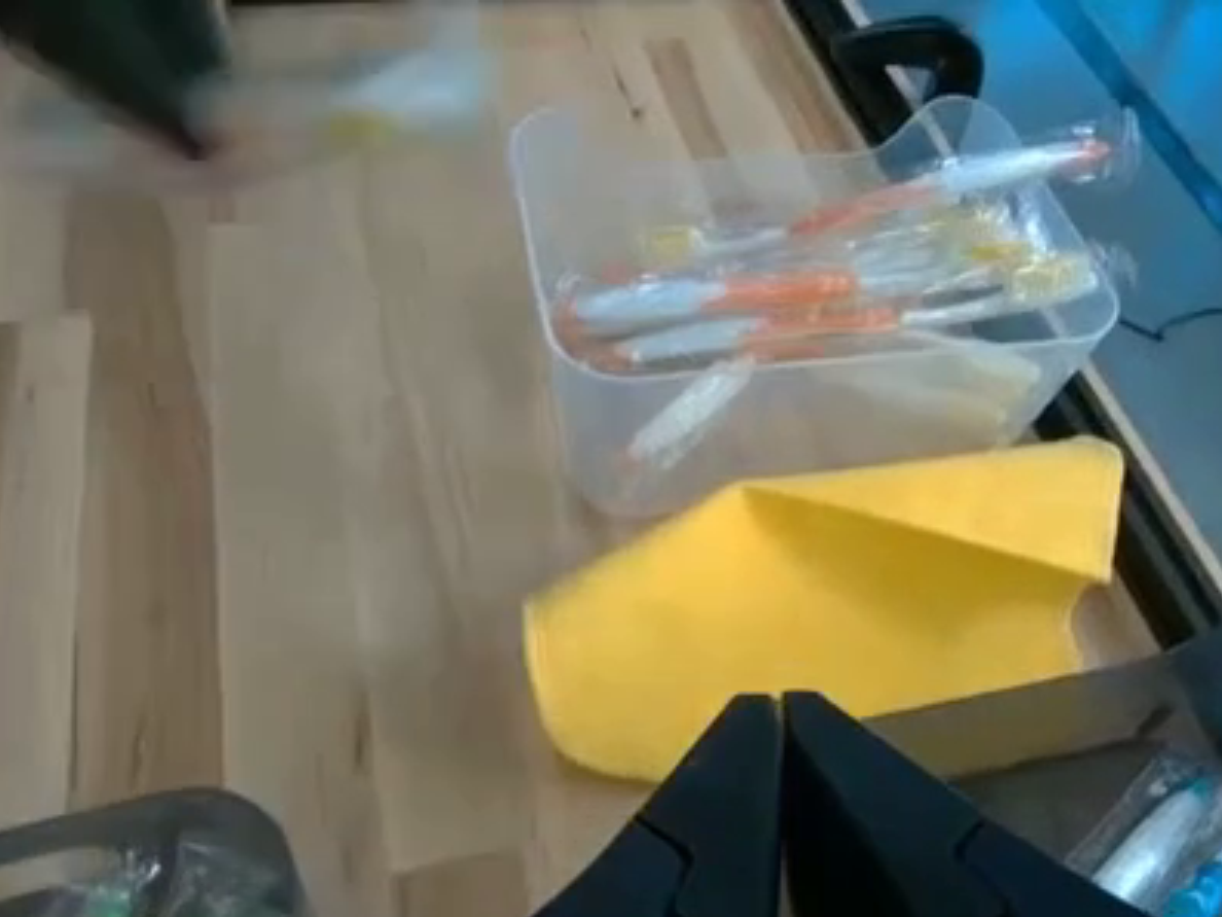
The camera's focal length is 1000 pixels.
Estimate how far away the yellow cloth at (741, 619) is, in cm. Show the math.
Physical size ≈ 20.2 cm
Opposite edges: (533, 674), (1115, 523)
Size in the image = √((1115 − 533)² + (674 − 523)²) = 601 px
Distance from the camera = focal length × physical size ÷ size in the image = 1000 × 20.2 ÷ 601 = 33.6 cm
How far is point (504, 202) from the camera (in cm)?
46.0
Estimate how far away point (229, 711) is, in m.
0.311
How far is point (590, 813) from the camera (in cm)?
30.5
